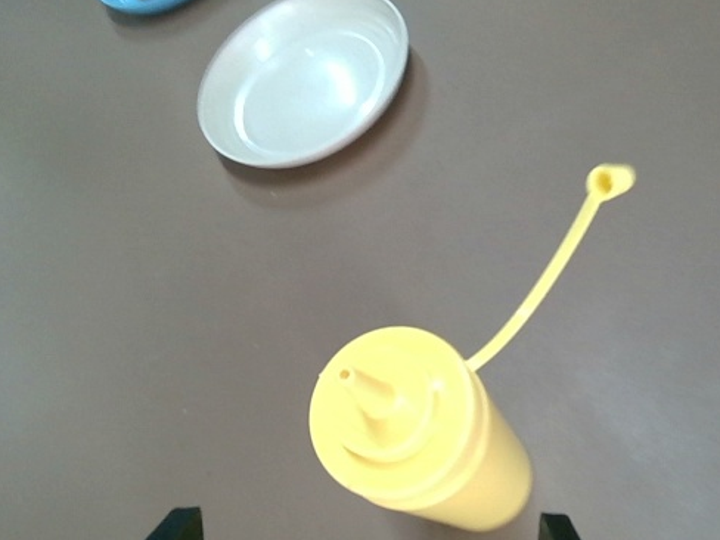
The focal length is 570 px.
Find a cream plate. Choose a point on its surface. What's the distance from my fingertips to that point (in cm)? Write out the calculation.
Where the fingertips would meet: pixel (376, 526), depth: about 16.4 cm
Cream plate: pixel (300, 80), depth: about 51.6 cm
Ahead = object depth - fingertip depth = 51.6 - 16.4 = 35.2 cm
Right of the fingertips: about -9.2 cm
Down from the fingertips: about -27.6 cm
Distance = sqrt(ahead^2 + right^2 + down^2) = sqrt(35.2^2 + (-9.2)^2 + (-27.6)^2) = 45.7 cm
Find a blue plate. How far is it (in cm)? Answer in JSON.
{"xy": [123, 2], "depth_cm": 63.5}
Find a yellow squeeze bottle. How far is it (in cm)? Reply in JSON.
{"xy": [407, 427], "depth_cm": 18.3}
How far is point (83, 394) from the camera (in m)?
0.457
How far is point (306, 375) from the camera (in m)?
0.403
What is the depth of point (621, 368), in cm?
34.1
